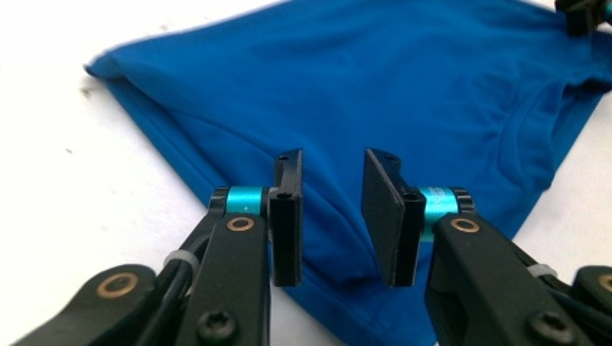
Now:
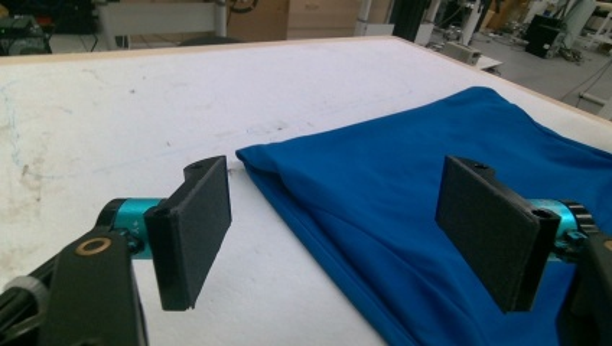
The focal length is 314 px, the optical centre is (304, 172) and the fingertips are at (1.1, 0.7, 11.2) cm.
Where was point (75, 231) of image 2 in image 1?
out of view
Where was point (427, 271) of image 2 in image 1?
[320, 194]
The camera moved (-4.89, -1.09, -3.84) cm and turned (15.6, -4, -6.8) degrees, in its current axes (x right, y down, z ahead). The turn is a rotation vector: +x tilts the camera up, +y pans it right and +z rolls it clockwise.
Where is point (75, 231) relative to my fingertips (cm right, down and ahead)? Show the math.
Same point in image 1: out of view, so can't triangulate
Estimated depth ≈ 16.6 cm
Right of the camera ≈ -12.3 cm
Down from the camera ≈ 3.2 cm
Offset = (right, down, depth) - fingertips = (-12.3, 3.2, 16.6) - (1.1, 0.7, 11.2) = (-13.4, 2.5, 5.4) cm
Between the fingers? no
